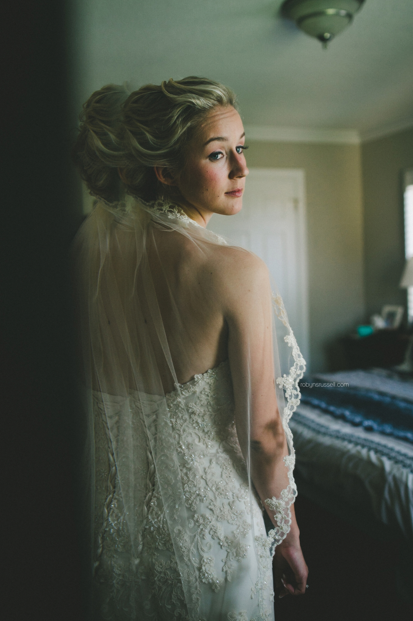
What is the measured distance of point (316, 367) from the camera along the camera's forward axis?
491cm

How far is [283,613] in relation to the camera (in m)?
1.64

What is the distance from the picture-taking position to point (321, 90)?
355cm

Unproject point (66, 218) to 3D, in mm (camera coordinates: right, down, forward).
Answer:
(-112, -74, 372)

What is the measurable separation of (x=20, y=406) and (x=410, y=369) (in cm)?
334

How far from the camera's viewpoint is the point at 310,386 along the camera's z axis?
2.51 m

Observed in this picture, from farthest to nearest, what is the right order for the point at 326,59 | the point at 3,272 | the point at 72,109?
the point at 326,59 → the point at 72,109 → the point at 3,272

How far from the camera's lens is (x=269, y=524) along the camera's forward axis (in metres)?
1.06

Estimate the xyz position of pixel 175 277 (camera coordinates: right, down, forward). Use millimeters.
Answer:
(-56, -60, 848)

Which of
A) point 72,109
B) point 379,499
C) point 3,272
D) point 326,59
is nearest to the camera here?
point 3,272

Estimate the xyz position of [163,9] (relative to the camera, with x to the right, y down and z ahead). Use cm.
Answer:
(-20, -142, 221)

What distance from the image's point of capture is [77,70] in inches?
15.5

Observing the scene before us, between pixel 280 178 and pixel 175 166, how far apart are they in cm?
395

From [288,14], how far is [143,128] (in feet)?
6.59

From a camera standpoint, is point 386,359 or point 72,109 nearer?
point 72,109

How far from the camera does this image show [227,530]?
0.86m

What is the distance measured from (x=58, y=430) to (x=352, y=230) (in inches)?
200

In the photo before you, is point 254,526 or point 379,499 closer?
point 254,526

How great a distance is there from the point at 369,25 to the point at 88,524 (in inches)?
113

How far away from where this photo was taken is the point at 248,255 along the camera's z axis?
0.84 m

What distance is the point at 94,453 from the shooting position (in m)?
0.88

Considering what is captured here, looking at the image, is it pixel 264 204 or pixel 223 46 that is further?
pixel 264 204

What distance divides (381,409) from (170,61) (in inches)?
89.5
